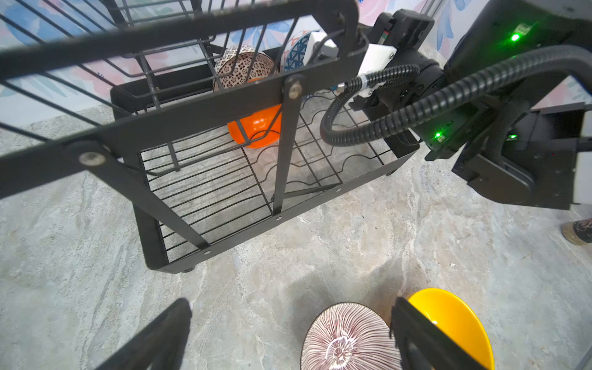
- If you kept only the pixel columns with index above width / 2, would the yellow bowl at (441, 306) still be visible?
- Yes.
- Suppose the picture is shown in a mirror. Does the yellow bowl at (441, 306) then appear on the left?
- Yes.
